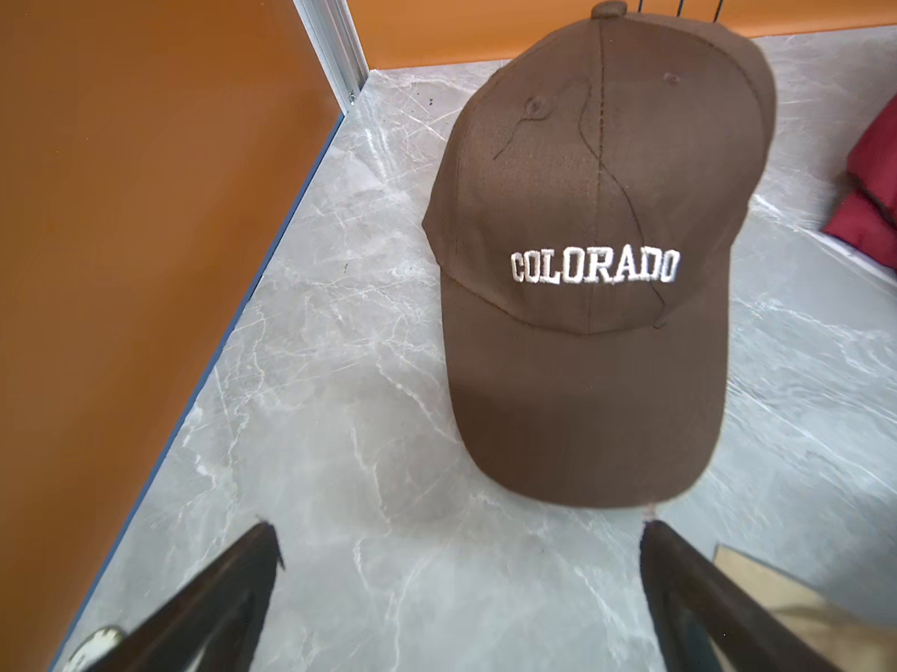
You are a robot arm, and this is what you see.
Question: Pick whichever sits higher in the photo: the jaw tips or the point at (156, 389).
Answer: The point at (156, 389)

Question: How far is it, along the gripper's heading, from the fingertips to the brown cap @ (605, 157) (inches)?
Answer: ~3.9 inches

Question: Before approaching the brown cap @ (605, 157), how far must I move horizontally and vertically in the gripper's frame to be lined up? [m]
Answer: Right: 0.057 meters, then up: 0.078 meters

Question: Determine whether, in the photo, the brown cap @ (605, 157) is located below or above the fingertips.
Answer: Above

